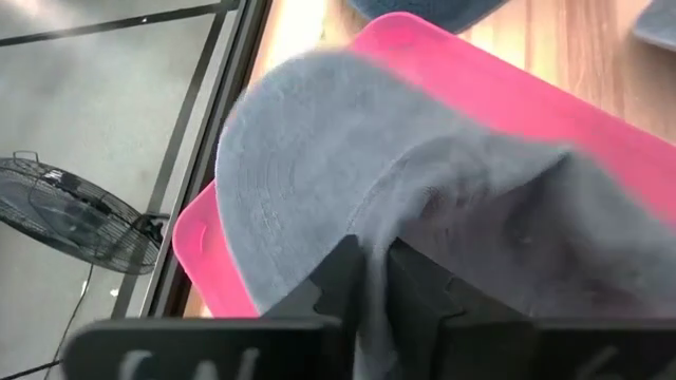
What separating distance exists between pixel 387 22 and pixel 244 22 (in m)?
0.180

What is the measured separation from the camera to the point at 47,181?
919 mm

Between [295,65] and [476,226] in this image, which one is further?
[295,65]

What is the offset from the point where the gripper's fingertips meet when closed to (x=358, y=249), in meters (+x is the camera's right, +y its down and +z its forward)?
(-0.005, -0.004, -0.016)

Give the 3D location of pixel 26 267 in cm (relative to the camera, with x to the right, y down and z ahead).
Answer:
(-144.0, 33.9, 155.2)

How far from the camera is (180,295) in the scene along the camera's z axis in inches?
9.89

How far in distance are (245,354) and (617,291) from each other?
0.145 metres

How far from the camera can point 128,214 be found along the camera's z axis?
102.2 cm

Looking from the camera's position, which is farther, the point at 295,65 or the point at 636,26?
the point at 636,26

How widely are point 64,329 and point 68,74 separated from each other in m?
1.524

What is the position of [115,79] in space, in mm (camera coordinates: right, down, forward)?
(-1239, -627, 1862)

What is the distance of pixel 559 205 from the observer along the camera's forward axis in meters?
0.117

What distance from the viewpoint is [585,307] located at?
129 millimetres

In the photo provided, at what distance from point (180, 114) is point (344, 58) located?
5.459ft

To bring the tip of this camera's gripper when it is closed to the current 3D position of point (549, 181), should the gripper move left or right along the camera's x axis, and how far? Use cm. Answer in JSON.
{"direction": "right", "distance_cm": 6.1}

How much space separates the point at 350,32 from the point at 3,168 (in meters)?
1.070

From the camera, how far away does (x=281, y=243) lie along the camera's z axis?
13.6 cm

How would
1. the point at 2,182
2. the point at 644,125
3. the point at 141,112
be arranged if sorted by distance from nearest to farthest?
the point at 644,125 → the point at 2,182 → the point at 141,112

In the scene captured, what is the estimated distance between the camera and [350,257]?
3.45 inches

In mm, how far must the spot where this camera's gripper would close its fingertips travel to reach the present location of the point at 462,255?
32

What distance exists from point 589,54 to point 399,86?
15.9 centimetres

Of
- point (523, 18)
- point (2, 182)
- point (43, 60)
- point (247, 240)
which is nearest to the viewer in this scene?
point (247, 240)

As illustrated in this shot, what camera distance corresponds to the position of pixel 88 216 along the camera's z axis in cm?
99.5

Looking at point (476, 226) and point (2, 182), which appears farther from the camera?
point (2, 182)

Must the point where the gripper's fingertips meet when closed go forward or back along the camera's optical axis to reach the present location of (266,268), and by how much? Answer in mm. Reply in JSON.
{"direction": "forward", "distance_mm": 25}

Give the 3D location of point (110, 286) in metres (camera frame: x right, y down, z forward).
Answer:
(-0.931, 0.376, 1.368)

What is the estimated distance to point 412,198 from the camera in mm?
101
